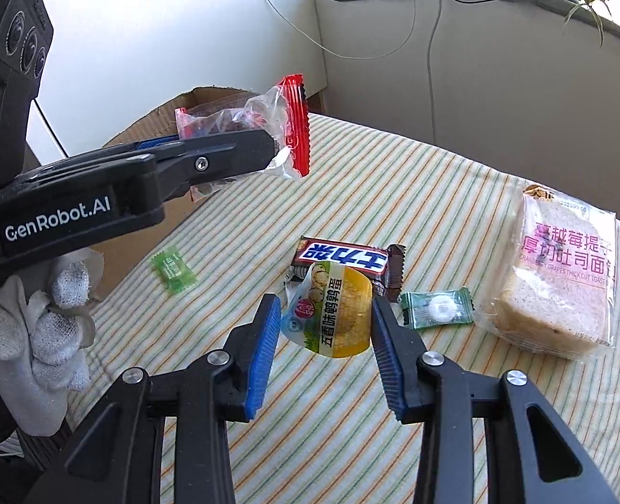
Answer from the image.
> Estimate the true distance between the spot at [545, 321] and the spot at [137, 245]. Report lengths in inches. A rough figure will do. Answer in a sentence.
I get 12 inches.
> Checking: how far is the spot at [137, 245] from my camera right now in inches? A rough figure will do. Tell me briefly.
9 inches, roughly.
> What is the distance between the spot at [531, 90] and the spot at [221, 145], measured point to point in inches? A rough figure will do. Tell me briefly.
~22 inches
